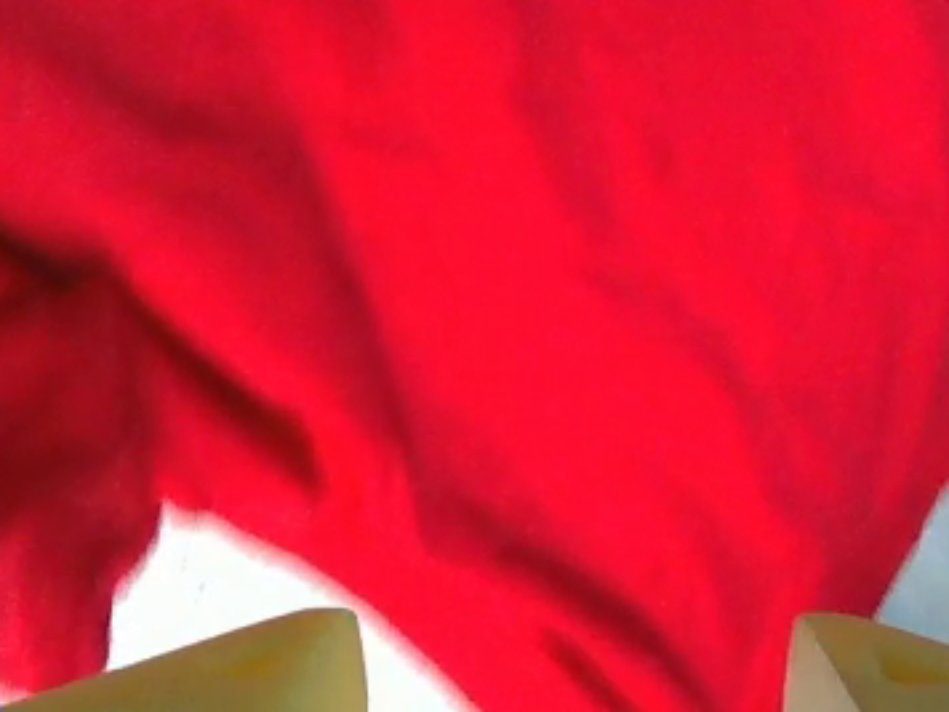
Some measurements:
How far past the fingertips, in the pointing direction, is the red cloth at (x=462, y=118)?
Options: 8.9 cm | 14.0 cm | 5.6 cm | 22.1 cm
22.1 cm

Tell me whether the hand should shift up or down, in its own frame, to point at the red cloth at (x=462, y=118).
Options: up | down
down

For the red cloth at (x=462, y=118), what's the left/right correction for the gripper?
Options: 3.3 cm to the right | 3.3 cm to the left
3.3 cm to the left

